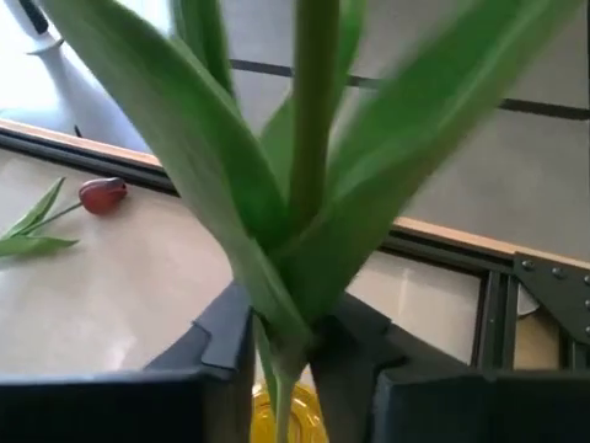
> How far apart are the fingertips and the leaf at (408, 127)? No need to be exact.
From the fingertips, the distance to the leaf at (408, 127) comes to 0.05 m.
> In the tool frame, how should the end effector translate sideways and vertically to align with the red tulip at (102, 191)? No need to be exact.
The alignment correction needed for the red tulip at (102, 191) in gripper coordinates is 0.15 m left and 0.05 m down.
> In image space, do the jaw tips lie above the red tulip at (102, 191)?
No.
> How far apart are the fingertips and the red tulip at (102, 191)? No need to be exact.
From the fingertips, the distance to the red tulip at (102, 191) comes to 0.32 m.
